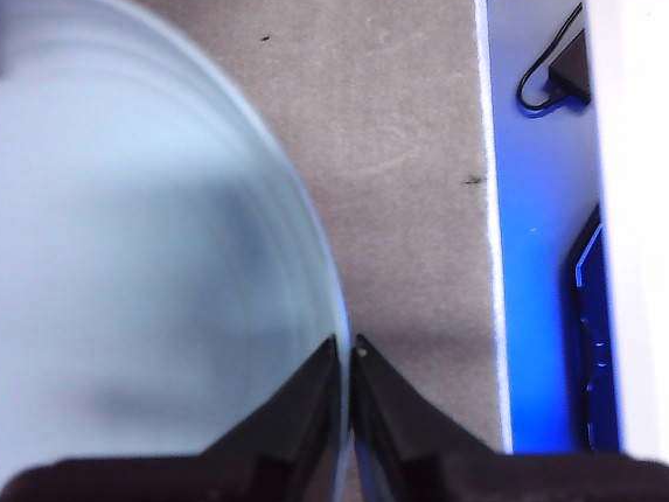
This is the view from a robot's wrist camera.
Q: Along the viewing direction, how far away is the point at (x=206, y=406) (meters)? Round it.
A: 0.17 meters
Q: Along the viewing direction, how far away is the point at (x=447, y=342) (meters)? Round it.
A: 0.27 meters
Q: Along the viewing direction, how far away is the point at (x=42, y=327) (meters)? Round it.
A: 0.17 meters
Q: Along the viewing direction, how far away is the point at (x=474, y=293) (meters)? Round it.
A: 0.27 meters
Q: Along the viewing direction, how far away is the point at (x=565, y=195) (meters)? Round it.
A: 0.94 meters
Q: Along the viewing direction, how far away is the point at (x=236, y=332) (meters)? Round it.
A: 0.16 meters
